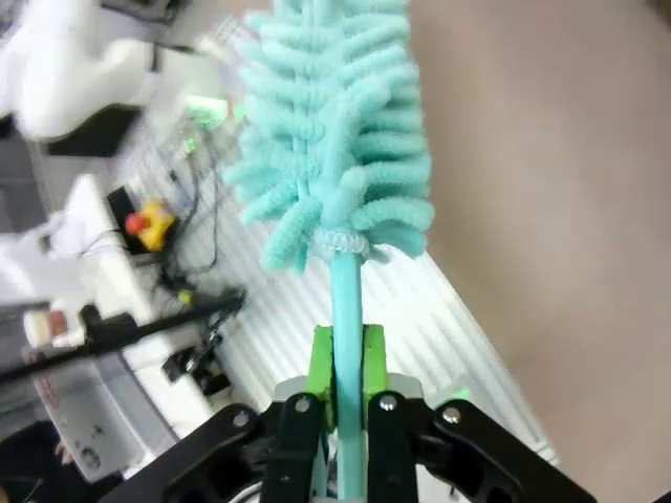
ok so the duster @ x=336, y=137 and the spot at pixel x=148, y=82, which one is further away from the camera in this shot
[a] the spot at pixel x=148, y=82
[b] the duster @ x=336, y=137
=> [a] the spot at pixel x=148, y=82
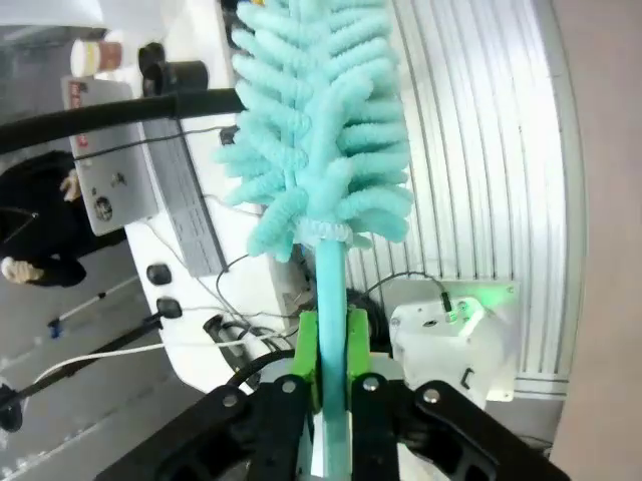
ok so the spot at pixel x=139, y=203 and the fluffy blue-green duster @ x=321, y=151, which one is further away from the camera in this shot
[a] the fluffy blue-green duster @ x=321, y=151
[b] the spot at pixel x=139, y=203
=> [b] the spot at pixel x=139, y=203
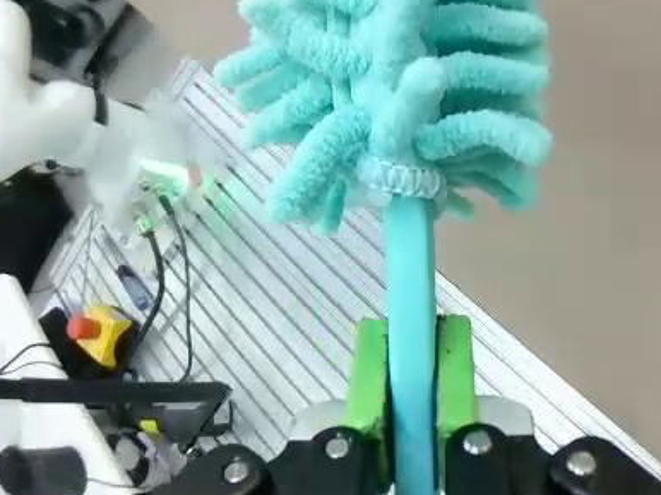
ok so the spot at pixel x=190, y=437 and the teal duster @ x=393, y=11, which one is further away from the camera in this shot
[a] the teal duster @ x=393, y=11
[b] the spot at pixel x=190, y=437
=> [b] the spot at pixel x=190, y=437
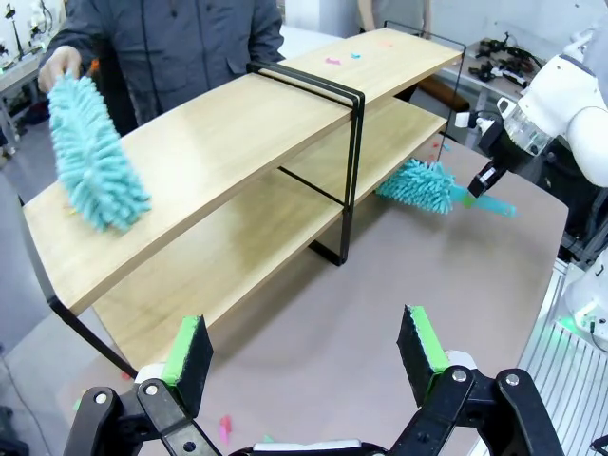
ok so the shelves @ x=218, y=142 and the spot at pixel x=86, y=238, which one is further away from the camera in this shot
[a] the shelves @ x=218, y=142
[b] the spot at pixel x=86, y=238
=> [a] the shelves @ x=218, y=142
